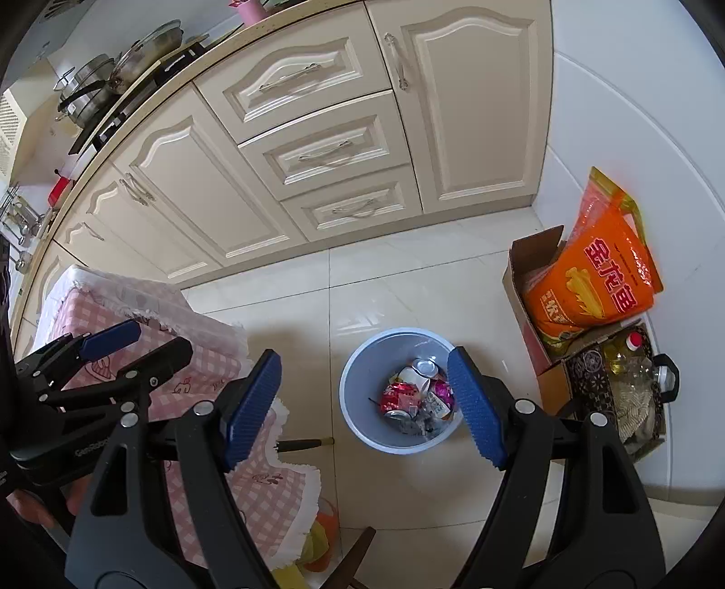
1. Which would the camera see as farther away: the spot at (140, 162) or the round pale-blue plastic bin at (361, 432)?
Between the round pale-blue plastic bin at (361, 432) and the spot at (140, 162), the one that lies farther from the camera is the spot at (140, 162).
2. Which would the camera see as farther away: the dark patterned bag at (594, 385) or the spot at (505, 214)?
Between the spot at (505, 214) and the dark patterned bag at (594, 385), the one that lies farther from the camera is the spot at (505, 214).
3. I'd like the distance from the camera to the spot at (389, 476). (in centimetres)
From the lens, the spot at (389, 476) is about 62.0 centimetres away.
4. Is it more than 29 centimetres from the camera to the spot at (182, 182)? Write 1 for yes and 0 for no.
1
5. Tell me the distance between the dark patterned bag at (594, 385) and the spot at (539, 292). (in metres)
Going straight from the dark patterned bag at (594, 385) to the spot at (539, 292) covers 0.298 metres.
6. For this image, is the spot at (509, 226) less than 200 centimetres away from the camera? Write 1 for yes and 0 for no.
1
